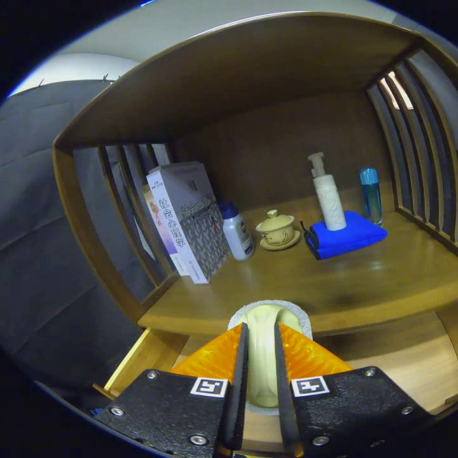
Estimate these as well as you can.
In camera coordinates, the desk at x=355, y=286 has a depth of 25cm.
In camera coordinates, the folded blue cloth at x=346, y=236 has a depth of 35cm.
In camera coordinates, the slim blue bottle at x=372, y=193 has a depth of 36cm.
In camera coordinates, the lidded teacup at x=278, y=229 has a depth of 40cm.
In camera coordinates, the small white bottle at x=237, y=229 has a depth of 40cm.
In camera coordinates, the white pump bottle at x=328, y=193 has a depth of 39cm.
